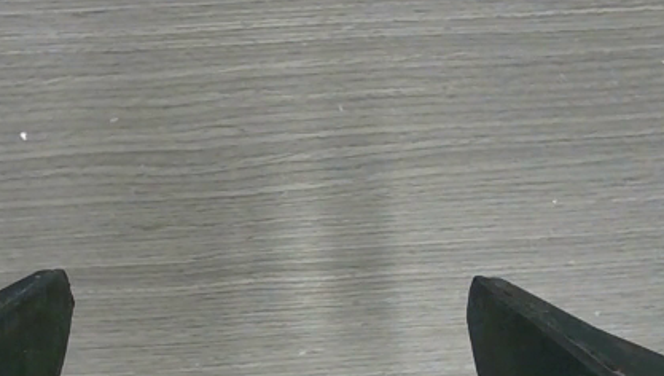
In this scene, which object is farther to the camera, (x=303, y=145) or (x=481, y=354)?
(x=303, y=145)

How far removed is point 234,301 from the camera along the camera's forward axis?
0.273 meters

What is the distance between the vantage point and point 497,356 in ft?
0.431

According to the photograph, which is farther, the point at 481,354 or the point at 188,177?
the point at 188,177

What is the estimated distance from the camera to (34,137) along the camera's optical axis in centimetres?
26.9

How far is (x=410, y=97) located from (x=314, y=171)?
50mm

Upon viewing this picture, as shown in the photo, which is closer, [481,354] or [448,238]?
[481,354]

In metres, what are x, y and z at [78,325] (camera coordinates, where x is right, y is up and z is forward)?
(-0.100, -0.055, 0.264)

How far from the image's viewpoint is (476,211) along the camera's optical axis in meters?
0.289

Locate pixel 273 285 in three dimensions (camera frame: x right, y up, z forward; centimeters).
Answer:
(-2.4, -4.0, 27.5)

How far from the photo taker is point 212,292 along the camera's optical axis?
27.2 cm

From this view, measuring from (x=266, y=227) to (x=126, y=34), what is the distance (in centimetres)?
9.8

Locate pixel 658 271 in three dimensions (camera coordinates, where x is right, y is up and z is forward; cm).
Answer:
(13.5, -3.5, 29.5)

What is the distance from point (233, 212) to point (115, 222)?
47 mm

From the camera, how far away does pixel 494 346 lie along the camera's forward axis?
13.4 centimetres

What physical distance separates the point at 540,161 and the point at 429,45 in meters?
0.067

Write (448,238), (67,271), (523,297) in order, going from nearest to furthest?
(523,297) → (67,271) → (448,238)

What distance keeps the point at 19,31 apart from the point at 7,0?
14mm

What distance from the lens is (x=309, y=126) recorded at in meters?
0.284

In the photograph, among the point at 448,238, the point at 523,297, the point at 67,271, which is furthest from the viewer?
the point at 448,238

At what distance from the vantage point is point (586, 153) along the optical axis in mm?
297

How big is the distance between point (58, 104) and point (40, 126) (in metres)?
0.011

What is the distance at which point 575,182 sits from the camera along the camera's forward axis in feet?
0.968
